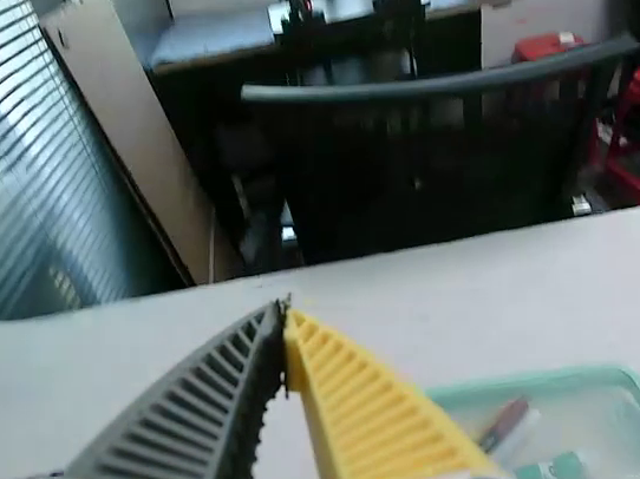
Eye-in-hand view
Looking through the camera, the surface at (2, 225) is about 33.5 inches away.
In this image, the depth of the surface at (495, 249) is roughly 26.0 inches.
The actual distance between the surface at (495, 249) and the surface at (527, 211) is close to 7.2 inches.
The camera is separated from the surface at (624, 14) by 79.2 inches.
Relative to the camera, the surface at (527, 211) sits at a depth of 31.7 inches.
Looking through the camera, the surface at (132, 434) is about 3.5 inches away.
